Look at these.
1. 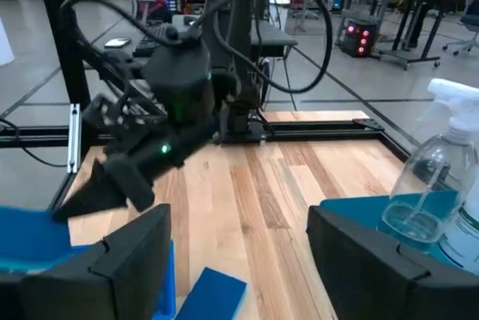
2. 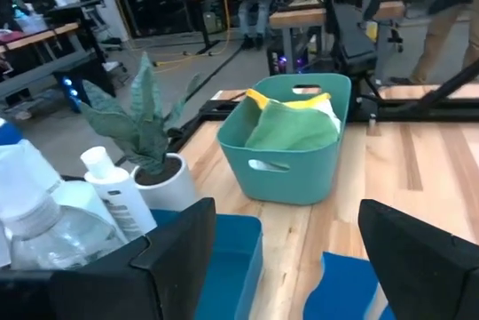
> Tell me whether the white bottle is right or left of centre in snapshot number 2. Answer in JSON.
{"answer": "left"}
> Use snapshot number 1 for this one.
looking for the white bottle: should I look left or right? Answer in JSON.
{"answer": "right"}
